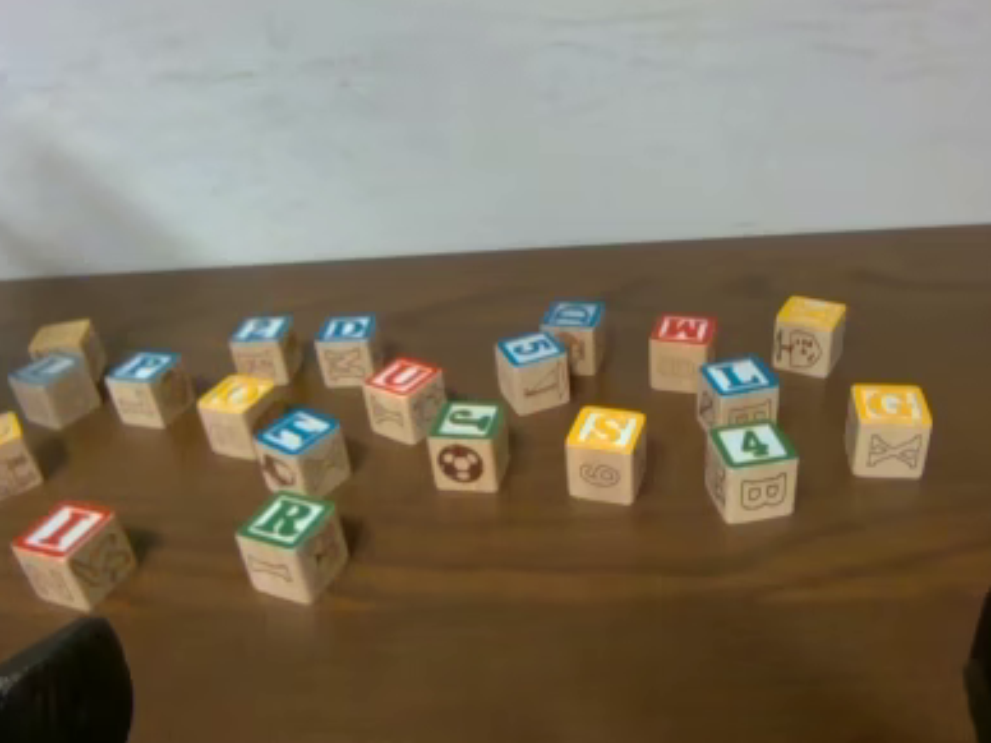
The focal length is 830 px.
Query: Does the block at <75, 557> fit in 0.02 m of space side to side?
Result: Nope
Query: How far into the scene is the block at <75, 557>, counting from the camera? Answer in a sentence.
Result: Along the camera's viewing axis, the block at <75, 557> is 0.327 m out.
